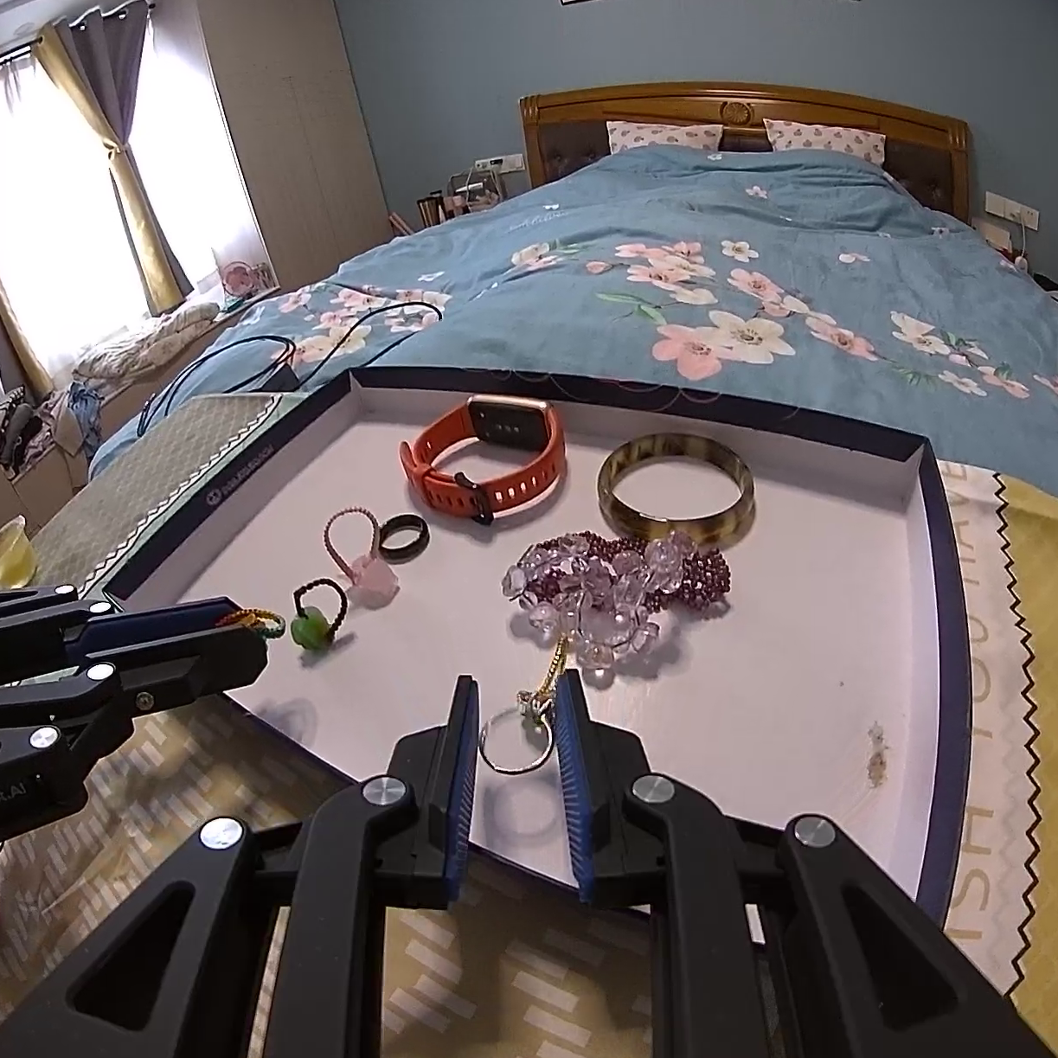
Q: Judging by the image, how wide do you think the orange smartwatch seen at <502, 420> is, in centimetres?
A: 6.7 centimetres
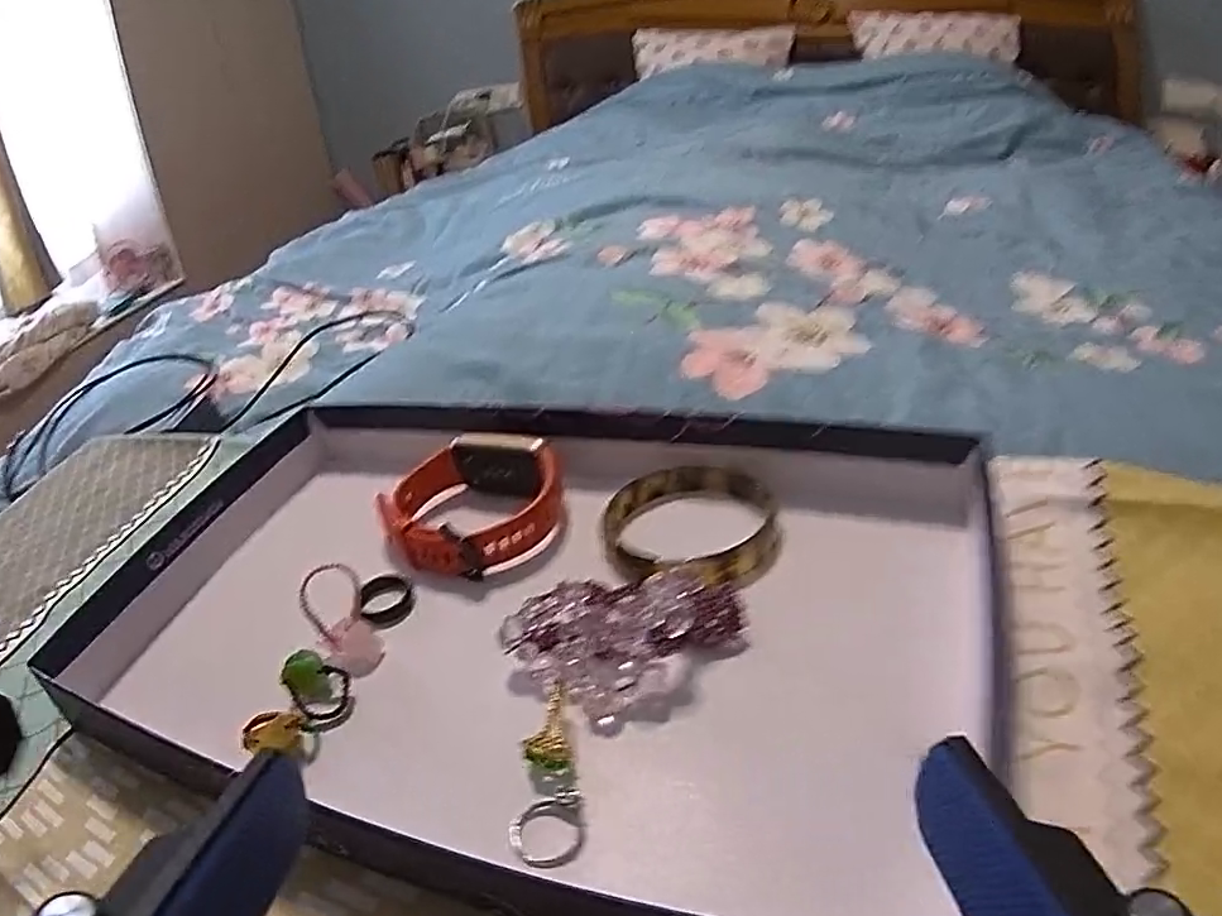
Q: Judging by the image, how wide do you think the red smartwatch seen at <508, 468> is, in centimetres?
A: 6.9 centimetres
